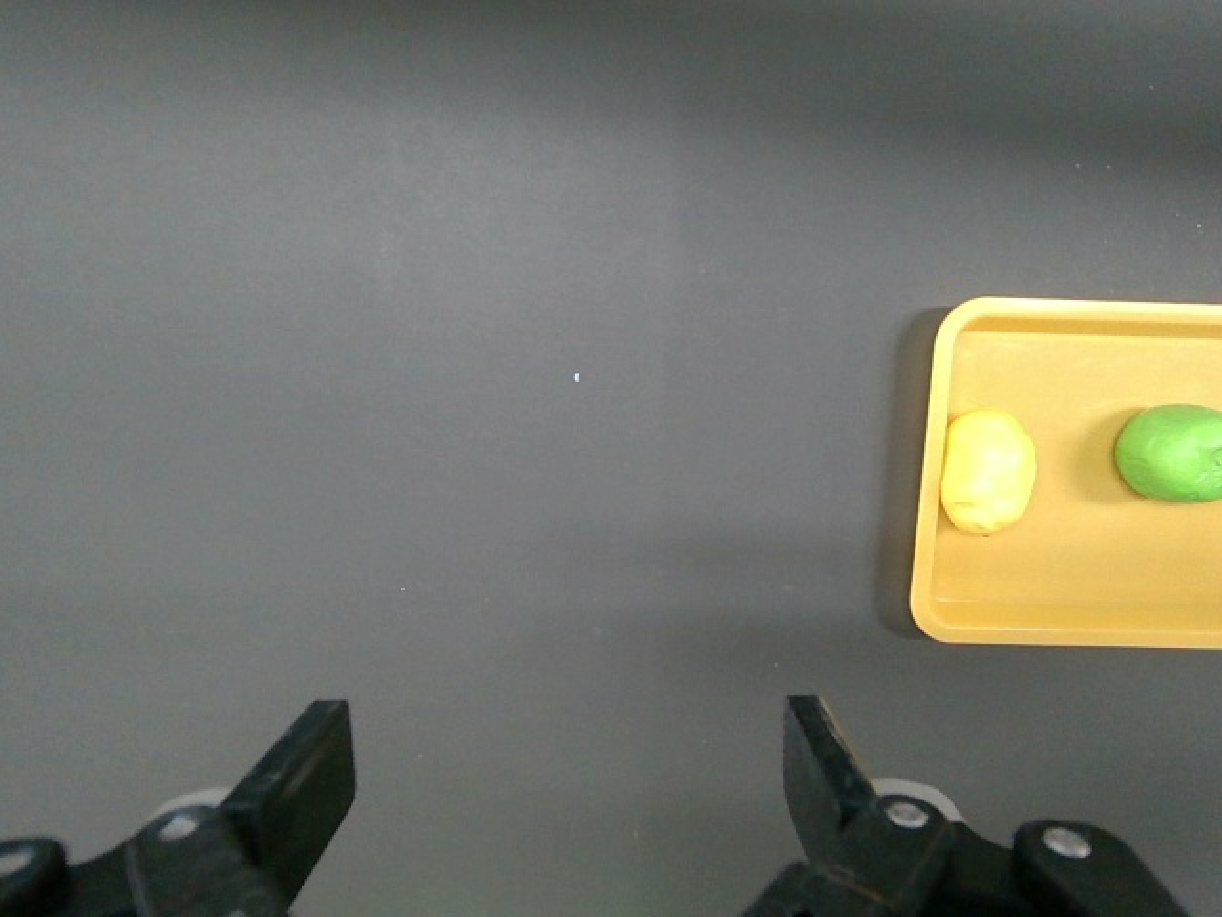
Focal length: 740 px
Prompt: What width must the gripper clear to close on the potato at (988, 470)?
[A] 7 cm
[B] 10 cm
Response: [A]

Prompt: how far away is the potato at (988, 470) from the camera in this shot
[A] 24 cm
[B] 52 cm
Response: [B]

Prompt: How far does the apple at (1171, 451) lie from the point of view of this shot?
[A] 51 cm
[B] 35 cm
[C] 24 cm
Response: [A]

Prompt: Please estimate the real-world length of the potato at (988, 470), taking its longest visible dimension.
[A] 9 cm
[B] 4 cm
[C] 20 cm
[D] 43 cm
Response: [A]

